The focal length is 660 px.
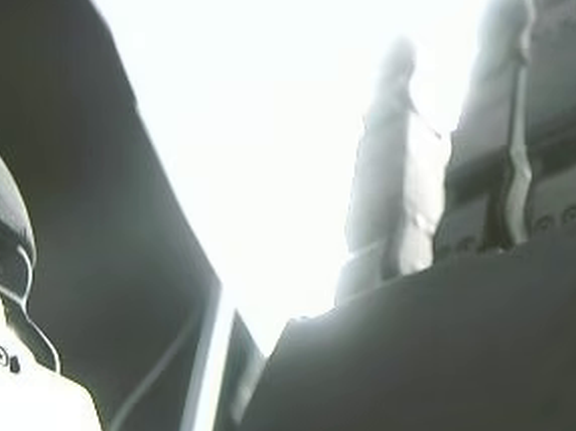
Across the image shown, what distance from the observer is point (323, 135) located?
461 millimetres

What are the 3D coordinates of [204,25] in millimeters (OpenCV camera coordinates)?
(-58, -135, 486)

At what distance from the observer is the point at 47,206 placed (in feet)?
2.43

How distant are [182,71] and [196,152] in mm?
74

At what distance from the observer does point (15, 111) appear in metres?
0.72

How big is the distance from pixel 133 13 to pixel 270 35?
140 mm

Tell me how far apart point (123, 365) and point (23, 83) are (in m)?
0.29

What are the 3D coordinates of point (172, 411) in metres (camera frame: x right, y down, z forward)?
(-0.094, 0.167, 0.634)

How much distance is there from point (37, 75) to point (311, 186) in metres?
0.33

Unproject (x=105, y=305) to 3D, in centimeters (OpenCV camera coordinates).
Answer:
(-17.2, 8.5, 72.6)

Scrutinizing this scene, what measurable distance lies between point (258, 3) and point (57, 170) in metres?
0.36

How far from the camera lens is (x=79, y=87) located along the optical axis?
25.52 inches

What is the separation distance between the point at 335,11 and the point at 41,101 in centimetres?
39.7

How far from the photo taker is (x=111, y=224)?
2.324 ft

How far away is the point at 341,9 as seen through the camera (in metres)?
0.39

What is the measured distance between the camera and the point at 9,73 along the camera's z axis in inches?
27.93

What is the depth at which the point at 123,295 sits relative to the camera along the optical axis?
709mm

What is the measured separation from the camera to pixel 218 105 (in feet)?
1.72
